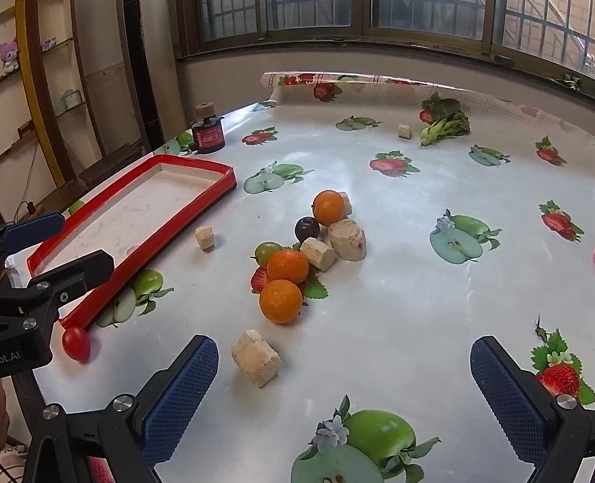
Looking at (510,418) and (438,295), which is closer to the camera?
(510,418)

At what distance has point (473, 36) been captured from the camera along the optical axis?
3.314 ft

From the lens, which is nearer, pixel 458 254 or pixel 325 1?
pixel 458 254

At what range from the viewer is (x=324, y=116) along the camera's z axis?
0.627m

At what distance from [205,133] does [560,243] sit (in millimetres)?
581

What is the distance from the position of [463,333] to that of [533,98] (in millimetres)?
1255

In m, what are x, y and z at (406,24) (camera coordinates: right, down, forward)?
(0.497, -1.106, 1.164)

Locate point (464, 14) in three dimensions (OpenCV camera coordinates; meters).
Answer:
(0.734, -1.110, 0.975)

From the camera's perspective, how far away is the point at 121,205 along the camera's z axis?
428mm

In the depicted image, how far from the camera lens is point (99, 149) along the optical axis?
1779 millimetres

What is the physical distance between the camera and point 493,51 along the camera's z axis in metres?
0.918

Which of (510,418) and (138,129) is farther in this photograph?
(138,129)

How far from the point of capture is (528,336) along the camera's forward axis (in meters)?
0.195

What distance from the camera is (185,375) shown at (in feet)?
0.285

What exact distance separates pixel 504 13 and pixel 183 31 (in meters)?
2.008

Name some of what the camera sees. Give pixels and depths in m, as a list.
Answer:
- fruit-print table (385, 335): 0.225 m

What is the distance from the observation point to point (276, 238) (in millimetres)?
327

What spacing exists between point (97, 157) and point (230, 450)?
7.610 feet
